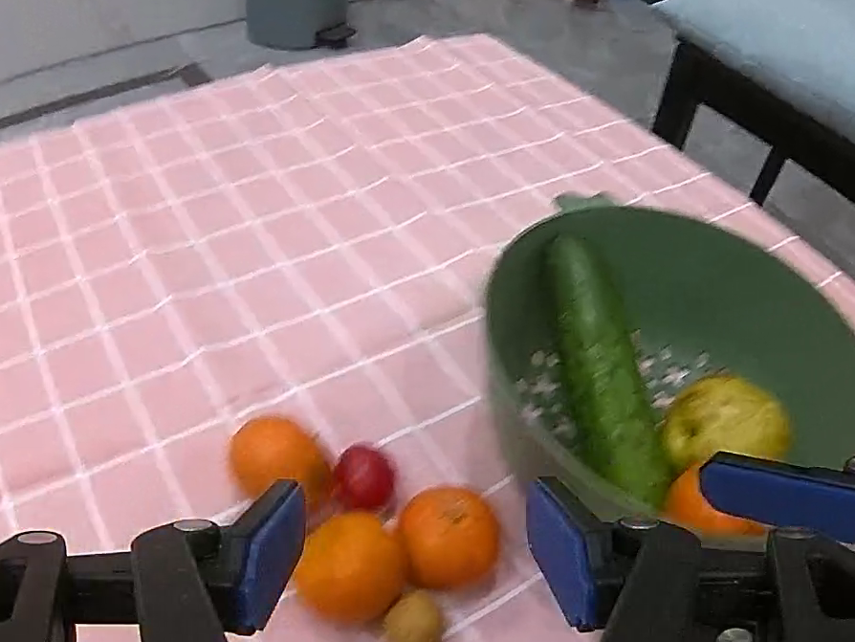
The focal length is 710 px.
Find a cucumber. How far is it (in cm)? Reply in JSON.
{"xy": [610, 409], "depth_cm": 30.2}
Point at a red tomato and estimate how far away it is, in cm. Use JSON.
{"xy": [365, 477], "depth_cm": 29.6}
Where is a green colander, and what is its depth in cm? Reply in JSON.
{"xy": [706, 300], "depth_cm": 37.3}
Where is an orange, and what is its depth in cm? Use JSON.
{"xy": [350, 577], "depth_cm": 25.1}
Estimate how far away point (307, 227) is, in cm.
45.0
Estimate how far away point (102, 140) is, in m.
0.506
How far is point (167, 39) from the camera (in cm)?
160.8
